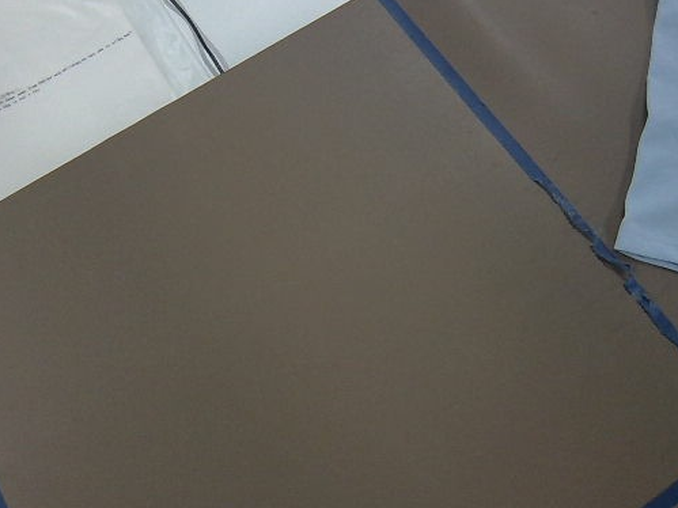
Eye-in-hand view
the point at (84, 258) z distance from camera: 0.430m
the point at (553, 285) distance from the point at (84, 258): 0.312m
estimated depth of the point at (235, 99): 0.464m
